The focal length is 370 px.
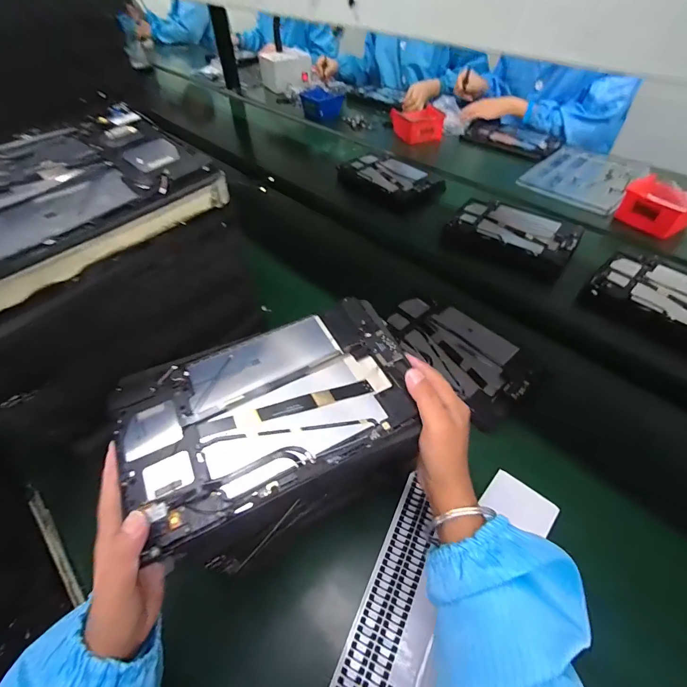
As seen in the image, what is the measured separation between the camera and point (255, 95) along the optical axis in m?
1.50

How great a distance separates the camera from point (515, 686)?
220 mm

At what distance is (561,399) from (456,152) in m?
0.80

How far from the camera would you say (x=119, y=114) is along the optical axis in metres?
0.35

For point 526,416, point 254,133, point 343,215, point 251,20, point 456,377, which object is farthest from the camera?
point 251,20

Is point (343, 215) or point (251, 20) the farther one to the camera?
point (251, 20)

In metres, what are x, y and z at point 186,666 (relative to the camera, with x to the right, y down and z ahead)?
(-0.166, 0.342, 0.395)

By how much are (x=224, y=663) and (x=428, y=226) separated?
846mm

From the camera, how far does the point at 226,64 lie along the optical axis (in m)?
1.38

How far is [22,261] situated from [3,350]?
0.07 meters

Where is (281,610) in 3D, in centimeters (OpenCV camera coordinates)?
(-7.3, 31.4, 44.0)

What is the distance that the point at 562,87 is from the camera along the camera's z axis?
1070mm

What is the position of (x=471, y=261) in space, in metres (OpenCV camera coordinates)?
(0.290, -0.186, 0.846)

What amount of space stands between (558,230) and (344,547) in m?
0.70

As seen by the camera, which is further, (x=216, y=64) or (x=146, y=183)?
(x=216, y=64)

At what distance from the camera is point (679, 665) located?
44.5 centimetres

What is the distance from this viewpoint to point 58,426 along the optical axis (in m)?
0.33

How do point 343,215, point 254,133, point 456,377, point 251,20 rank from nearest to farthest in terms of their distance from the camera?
point 456,377 < point 343,215 < point 254,133 < point 251,20

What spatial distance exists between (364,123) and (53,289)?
116.6 cm

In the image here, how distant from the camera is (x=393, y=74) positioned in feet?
4.49

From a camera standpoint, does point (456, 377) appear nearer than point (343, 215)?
Yes

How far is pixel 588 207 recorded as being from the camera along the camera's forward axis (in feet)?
2.79

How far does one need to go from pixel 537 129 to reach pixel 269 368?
1182 millimetres
